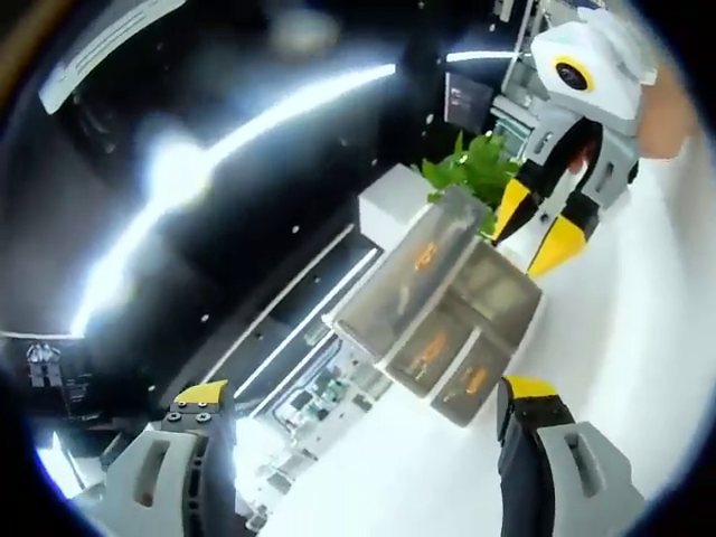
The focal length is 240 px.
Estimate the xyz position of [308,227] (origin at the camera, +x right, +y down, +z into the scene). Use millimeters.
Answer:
(-765, -623, 3228)

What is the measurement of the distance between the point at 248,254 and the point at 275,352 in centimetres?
246.5

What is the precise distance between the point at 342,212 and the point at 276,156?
154.6 cm

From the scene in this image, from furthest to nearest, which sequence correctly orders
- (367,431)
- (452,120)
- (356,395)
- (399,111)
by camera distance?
(399,111) > (356,395) > (452,120) > (367,431)

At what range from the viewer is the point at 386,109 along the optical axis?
280.6cm

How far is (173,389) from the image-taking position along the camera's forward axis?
2.423 m

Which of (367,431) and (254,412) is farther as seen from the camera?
(254,412)

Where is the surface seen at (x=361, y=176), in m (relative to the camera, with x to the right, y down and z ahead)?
(-0.015, -1.441, 3.372)

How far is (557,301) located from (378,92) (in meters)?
3.323

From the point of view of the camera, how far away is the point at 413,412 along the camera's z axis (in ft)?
1.464

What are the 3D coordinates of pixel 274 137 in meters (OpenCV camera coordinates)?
(-0.891, -1.364, 2.003)

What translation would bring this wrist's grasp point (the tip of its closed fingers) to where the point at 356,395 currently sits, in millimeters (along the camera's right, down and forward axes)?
(-68, 1267, 2179)

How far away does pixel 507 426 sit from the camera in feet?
0.212

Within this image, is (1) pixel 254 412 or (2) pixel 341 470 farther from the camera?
(1) pixel 254 412

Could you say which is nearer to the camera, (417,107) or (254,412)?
(417,107)

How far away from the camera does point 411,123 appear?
3323 mm

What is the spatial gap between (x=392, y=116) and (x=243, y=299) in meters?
3.387

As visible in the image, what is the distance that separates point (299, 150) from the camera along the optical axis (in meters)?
2.339

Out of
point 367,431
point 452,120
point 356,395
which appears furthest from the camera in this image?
point 356,395

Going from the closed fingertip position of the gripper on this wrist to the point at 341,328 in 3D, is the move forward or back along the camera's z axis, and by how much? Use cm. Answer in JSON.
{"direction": "forward", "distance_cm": 9.3}

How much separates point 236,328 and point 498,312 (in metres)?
3.607

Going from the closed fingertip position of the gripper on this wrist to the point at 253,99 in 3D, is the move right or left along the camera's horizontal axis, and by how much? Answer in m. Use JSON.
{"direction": "left", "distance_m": 0.969}

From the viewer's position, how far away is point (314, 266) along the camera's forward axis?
3.882 metres

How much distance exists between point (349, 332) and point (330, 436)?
2.448 metres

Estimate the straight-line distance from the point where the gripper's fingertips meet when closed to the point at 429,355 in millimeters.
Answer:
155

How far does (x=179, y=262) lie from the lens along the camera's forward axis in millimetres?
1897

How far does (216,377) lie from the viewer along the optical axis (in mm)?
3227
